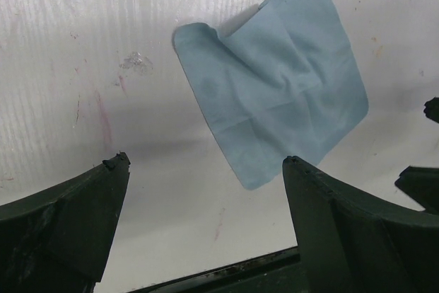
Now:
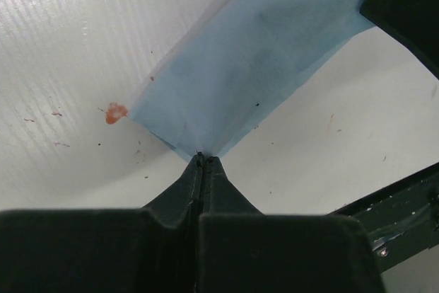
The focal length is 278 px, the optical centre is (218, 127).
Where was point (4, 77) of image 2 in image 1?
[195, 21]
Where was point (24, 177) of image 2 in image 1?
[160, 108]
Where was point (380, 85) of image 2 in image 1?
[408, 126]
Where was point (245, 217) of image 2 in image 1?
on the gripper
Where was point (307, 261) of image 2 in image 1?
on the gripper
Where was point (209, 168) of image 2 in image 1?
on the gripper
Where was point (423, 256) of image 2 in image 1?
out of view
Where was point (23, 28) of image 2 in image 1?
out of view
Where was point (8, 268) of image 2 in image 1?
on the gripper
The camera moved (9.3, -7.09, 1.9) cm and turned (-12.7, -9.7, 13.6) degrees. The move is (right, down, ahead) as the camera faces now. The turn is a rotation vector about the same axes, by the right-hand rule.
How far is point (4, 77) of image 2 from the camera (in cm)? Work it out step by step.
In image 1: (195, 21)
Lens distortion: small
Without the rotation = (195, 21) rotated by (12.7, 9.7, -13.6) degrees = (207, -52)
Parallax in x = 207 - 4 = 203 px
Pixels from centre = 207 - 218 = -11 px
Depth = (focal length * move right - pixels from centre * move ahead) / parallax = (278 * 9.3 - (-11) * 1.9) / 203 = (2585.4 - (-20.9)) / 203 = 2606.3 / 203 = 12.8 cm
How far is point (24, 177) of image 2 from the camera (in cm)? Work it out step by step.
In image 1: (160, 108)
Lens distortion: small
Without the rotation = (160, 108) rotated by (12.7, 9.7, -13.6) degrees = (196, 55)
Parallax in x = 196 - 24 = 172 px
Pixels from centre = 196 - 218 = -22 px
Depth = (focal length * move right - pixels from centre * move ahead) / parallax = (278 * 9.3 - (-22) * 1.9) / 172 = (2585.4 - (-41.8)) / 172 = 2627.2 / 172 = 15.3 cm
